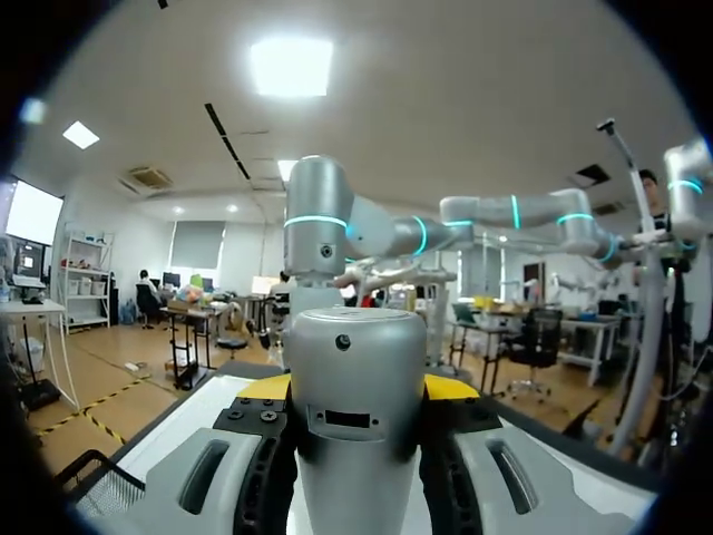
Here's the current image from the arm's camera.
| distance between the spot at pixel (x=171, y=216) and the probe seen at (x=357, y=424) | 19 feet |
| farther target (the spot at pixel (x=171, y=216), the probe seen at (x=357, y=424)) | the spot at pixel (x=171, y=216) |
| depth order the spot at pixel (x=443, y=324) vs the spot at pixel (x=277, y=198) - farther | the spot at pixel (x=277, y=198) |
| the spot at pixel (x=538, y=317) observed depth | 7 feet |
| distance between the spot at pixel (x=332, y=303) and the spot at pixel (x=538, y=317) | 8 feet |
